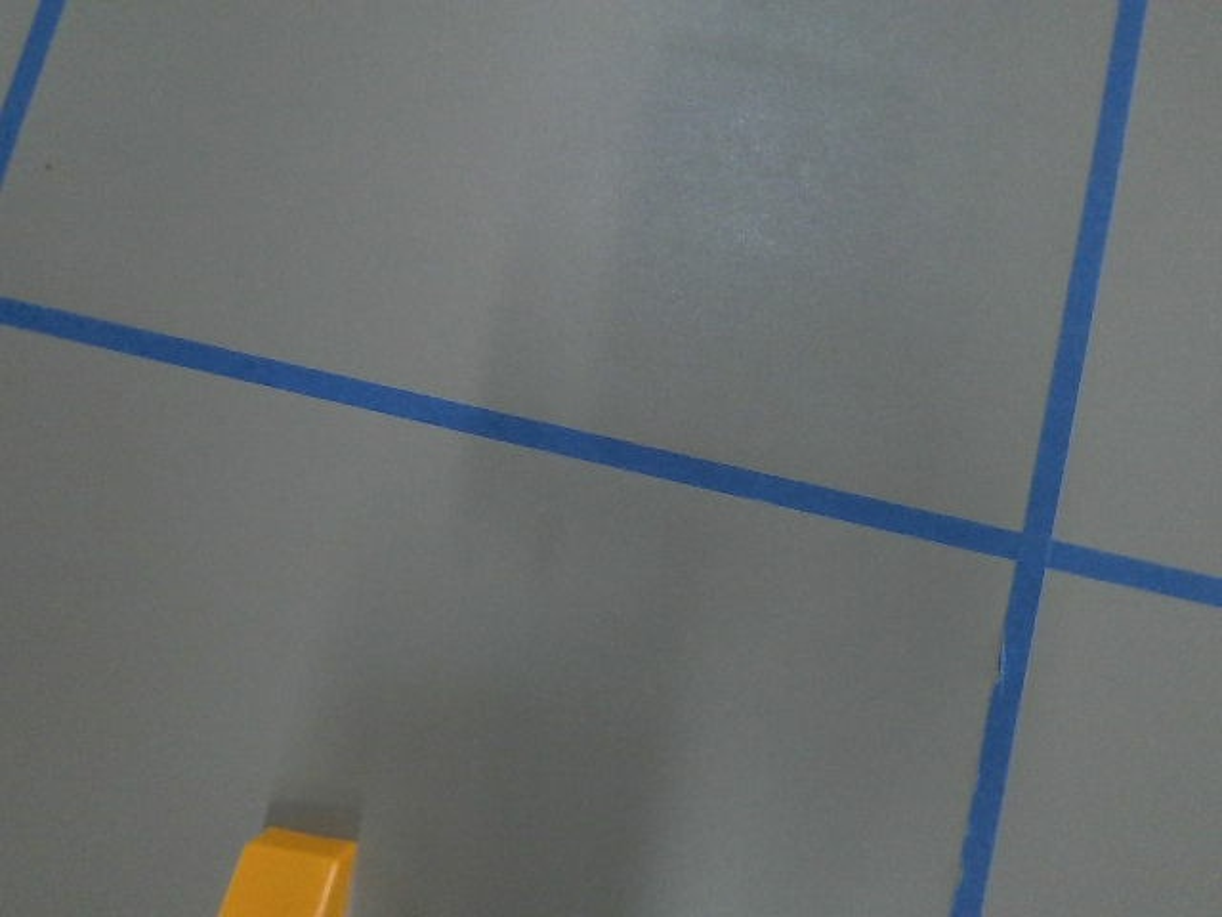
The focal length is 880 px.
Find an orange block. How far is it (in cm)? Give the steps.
Pixel: (291, 874)
Endpoints: (235, 870), (348, 889)
Apparent span = sqrt((348 - 235)**2 + (889 - 870)**2) = 115 px
True span ~ 3.5 cm
Depth = focal length * true span / apparent span = 880 * 3.5 / 115 = 26.8 cm
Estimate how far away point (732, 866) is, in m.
0.29
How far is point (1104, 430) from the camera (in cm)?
30.6
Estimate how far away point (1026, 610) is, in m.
0.30
